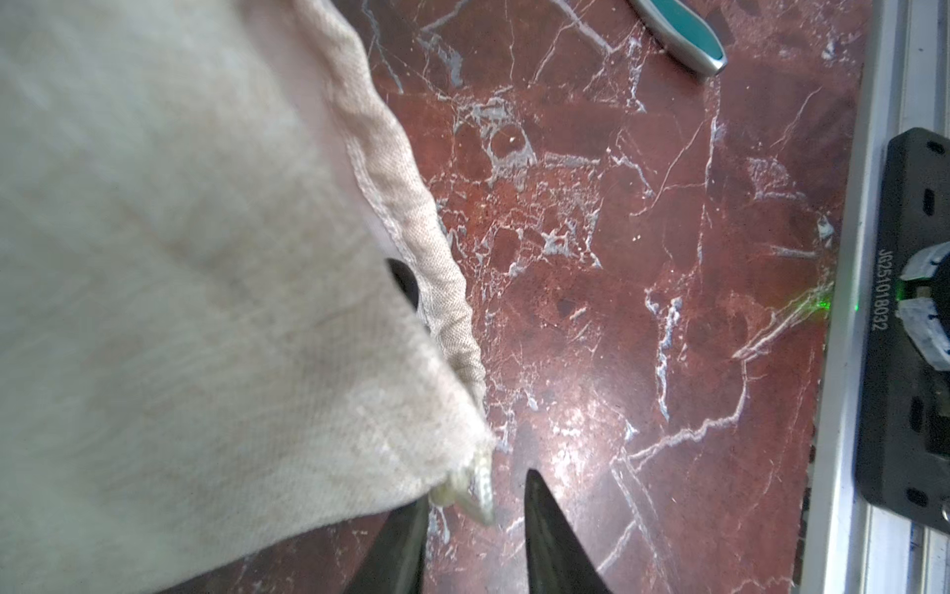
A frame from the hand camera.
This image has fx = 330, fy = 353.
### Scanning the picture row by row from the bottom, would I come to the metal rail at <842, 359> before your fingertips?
no

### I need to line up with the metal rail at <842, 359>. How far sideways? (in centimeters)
19.3 centimeters right

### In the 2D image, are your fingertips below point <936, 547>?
no

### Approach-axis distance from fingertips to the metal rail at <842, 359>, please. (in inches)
3.1 inches

